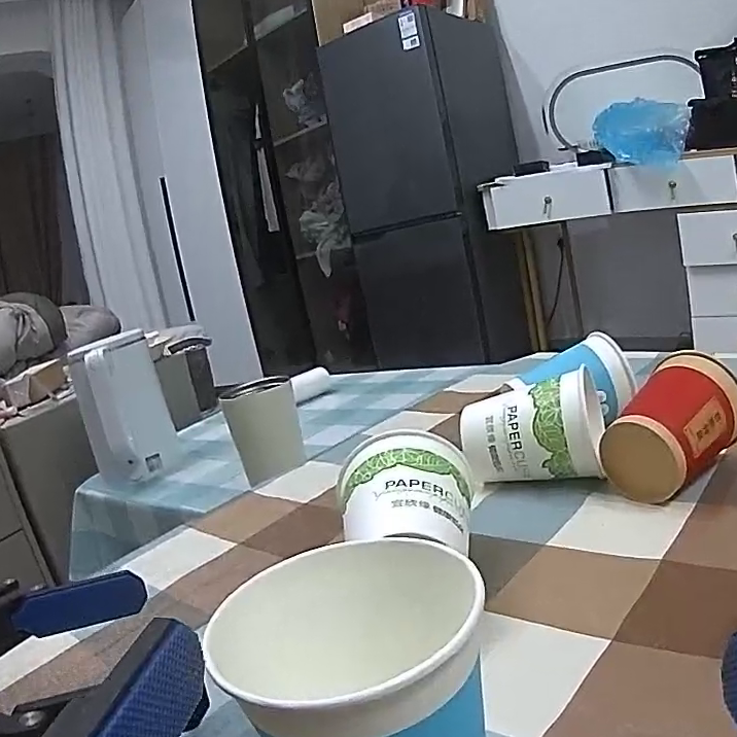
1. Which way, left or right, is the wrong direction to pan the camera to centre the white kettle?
right
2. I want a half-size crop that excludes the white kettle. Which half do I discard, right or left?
left
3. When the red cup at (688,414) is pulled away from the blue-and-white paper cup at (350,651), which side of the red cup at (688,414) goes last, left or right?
left
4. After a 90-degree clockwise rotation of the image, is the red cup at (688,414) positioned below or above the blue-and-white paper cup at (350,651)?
below
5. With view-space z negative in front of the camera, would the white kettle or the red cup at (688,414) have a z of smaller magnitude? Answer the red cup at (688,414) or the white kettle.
the red cup
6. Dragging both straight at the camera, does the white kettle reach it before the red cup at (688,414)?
no
